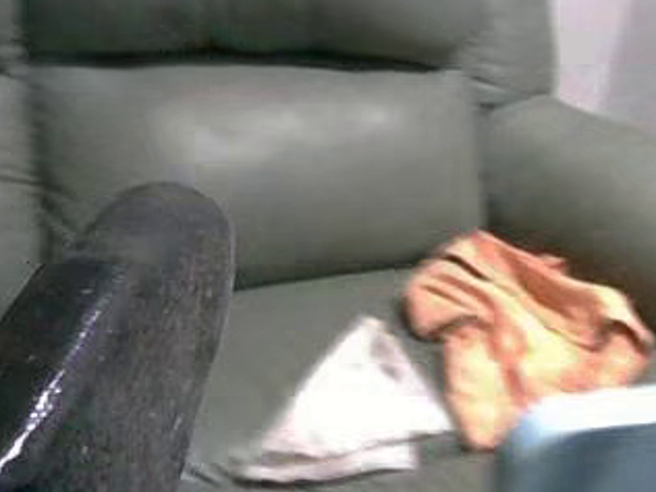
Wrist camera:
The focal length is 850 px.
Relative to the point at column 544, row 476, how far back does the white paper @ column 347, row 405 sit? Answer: It's 335 mm farther away.
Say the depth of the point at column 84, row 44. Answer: About 873 mm.
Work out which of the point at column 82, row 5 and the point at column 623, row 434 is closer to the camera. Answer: The point at column 623, row 434.
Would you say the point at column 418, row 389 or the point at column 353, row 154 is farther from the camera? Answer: The point at column 353, row 154, by depth.
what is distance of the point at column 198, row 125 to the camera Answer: 896 mm from the camera.
